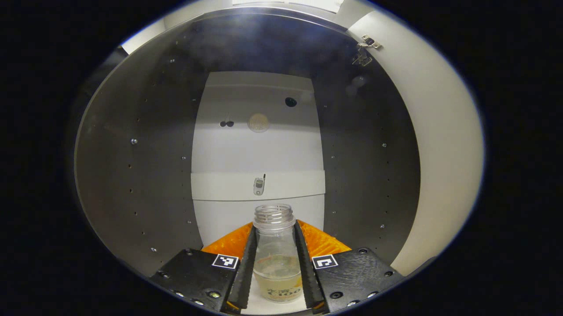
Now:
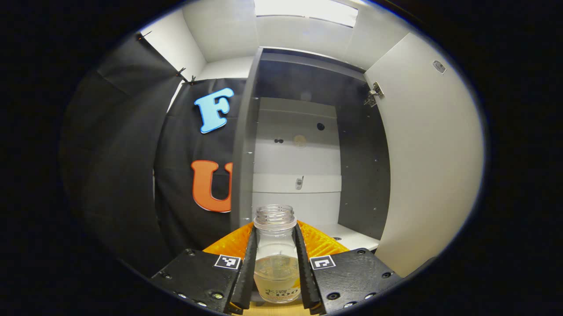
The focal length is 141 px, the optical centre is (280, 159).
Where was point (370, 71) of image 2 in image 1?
[355, 26]
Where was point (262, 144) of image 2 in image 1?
[203, 130]
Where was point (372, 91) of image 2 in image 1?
[362, 44]
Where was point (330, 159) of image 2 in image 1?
[307, 147]
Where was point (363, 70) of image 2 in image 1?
[344, 28]
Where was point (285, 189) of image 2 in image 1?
[239, 195]
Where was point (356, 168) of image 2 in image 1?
[347, 159]
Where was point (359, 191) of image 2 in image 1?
[353, 196]
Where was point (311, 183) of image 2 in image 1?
[278, 184]
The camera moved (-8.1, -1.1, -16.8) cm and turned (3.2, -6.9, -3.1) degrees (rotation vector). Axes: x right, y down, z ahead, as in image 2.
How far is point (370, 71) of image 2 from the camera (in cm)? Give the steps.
In image 1: (355, 26)
Lens distortion: too large to triangulate
Depth by eye ≈ 29.3 cm
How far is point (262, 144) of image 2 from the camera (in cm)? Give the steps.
In image 1: (203, 130)
Lens distortion: too large to triangulate
Depth by eye ≈ 49.4 cm
